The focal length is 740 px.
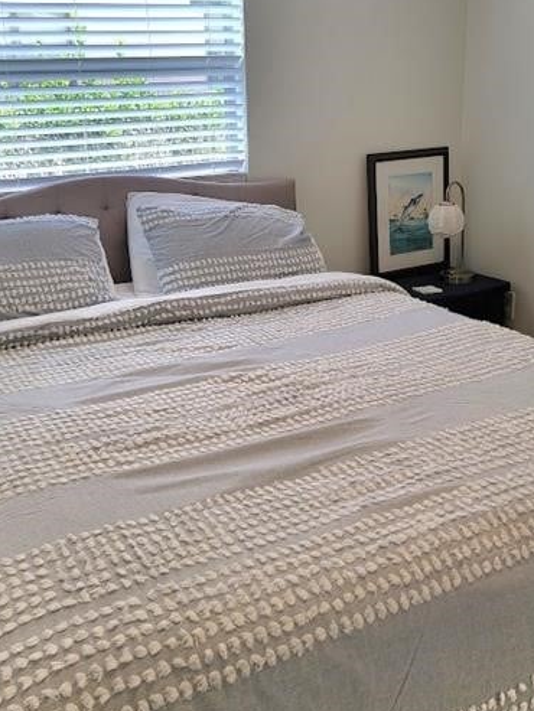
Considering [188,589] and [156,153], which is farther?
[156,153]

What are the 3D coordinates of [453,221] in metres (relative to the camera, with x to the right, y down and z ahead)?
(0.81, -0.58, 3.21)

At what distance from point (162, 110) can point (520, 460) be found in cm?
203

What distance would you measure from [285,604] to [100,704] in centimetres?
27

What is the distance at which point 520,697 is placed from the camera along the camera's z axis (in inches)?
45.5

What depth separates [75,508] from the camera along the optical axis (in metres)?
1.25

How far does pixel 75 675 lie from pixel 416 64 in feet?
9.86

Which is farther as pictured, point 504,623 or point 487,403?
point 487,403

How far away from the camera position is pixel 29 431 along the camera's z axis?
1507 mm

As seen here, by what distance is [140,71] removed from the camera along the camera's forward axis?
275 cm

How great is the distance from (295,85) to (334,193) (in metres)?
0.49

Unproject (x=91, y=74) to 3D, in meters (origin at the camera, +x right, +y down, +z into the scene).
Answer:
(-0.65, -1.04, 2.66)

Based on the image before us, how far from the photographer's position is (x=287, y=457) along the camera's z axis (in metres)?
1.43

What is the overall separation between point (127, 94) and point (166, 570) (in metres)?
2.14

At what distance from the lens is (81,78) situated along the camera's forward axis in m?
2.65

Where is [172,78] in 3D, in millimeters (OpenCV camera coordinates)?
(-368, -1077, 2819)

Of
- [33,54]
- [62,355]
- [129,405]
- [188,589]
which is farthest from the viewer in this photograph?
[33,54]

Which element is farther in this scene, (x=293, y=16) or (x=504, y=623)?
(x=293, y=16)

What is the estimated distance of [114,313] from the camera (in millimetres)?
2149

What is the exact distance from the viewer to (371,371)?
185 centimetres

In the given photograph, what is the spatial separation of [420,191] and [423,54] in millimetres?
605

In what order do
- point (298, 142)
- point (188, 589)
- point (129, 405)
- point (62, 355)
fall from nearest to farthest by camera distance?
point (188, 589)
point (129, 405)
point (62, 355)
point (298, 142)

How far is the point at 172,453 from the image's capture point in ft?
4.74
